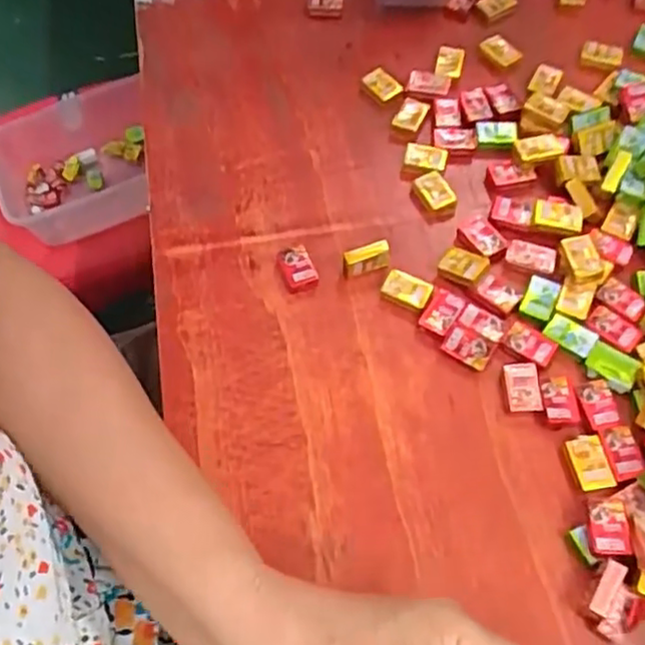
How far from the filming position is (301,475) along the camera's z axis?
32.8 cm

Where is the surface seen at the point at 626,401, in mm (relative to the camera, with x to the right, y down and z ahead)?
(152, 40, 339)

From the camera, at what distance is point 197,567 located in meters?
0.240

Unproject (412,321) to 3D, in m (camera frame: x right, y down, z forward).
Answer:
(0.049, 0.000, 0.368)

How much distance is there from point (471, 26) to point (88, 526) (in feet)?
1.337

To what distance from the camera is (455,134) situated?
16.45 inches

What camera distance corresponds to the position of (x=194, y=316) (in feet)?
1.209

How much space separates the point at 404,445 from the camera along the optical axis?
1.104 ft

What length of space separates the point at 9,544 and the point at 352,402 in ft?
0.577

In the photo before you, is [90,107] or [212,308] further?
[90,107]

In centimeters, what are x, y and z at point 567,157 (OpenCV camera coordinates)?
(14.4, -9.7, 40.3)

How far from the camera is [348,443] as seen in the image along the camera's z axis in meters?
0.339

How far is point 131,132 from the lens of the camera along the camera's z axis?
78.3 cm

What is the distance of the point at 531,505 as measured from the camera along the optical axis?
1.054ft

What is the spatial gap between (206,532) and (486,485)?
14.7cm

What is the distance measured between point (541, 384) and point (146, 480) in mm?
202

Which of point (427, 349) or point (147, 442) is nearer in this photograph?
point (147, 442)

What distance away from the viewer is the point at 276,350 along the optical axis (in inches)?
14.22

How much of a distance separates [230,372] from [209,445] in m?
0.042

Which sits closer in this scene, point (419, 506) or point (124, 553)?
point (124, 553)

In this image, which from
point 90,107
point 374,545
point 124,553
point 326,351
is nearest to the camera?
point 124,553

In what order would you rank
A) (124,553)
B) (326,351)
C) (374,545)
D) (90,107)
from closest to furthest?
(124,553) → (374,545) → (326,351) → (90,107)
